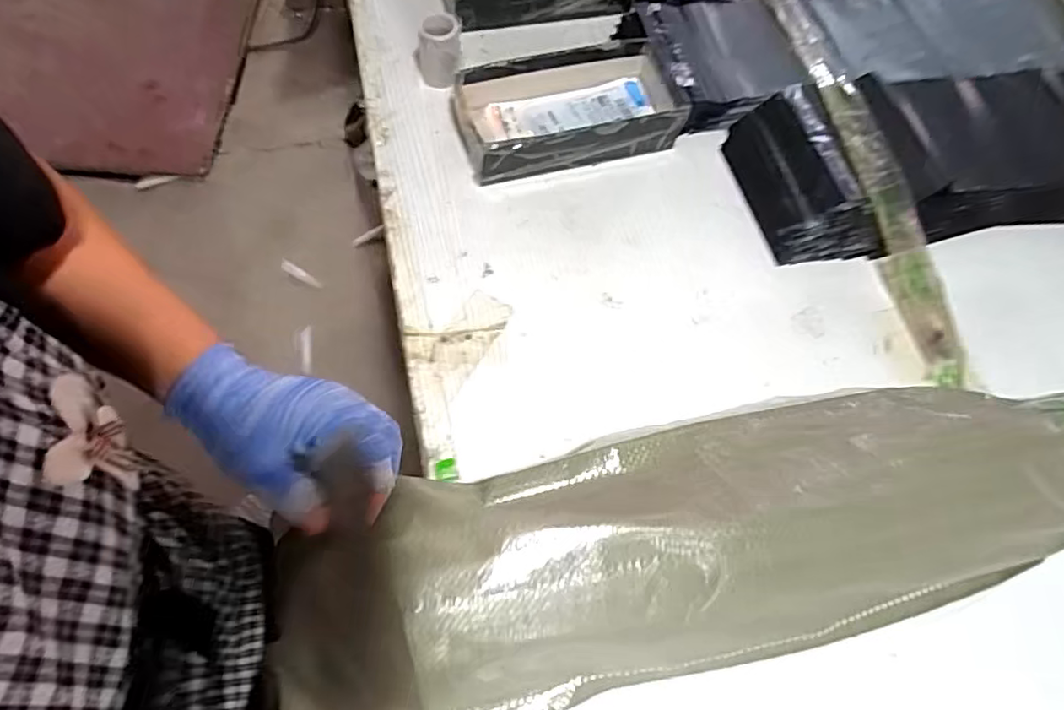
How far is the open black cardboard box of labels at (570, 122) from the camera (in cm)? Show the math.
Endpoints: (462, 143), (690, 103)
Actual size ≈ 23.6 cm
Apparent size = √((690 - 462)² + (143 - 103)²) = 231 px
Focal length ≈ 600 px
Depth = focal length × actual size / apparent size = 600 × 23.6 / 231 = 61.3 cm
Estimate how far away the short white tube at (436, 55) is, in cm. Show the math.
Endpoints: (439, 13), (438, 88)
Actual size ≈ 7.9 cm
Apparent size = √((439 - 438)² + (88 - 13)²) = 75 px
Depth = focal length × actual size / apparent size = 600 × 7.9 / 75 = 63.2 cm
